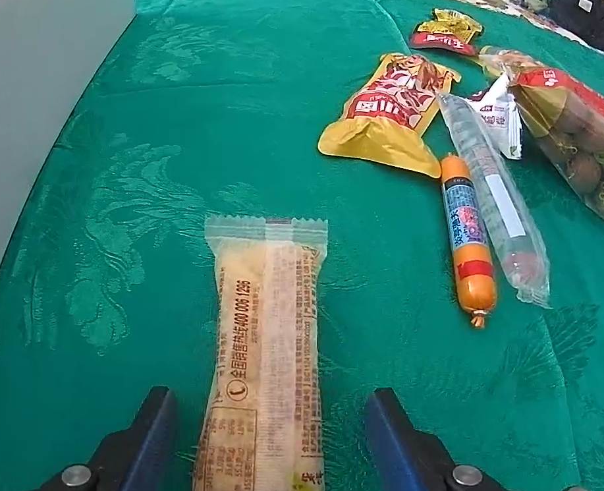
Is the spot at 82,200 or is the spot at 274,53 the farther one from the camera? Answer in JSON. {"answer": "spot at 274,53"}
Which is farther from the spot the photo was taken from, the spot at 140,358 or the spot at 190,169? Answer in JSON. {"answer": "spot at 190,169"}
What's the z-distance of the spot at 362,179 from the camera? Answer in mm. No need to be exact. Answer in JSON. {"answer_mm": 195}
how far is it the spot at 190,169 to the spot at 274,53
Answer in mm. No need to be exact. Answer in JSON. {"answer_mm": 149}
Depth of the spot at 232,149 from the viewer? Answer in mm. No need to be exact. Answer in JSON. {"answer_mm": 200}
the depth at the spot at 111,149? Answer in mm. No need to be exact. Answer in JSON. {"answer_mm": 195}
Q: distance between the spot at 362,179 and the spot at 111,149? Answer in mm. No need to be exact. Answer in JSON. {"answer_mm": 131}
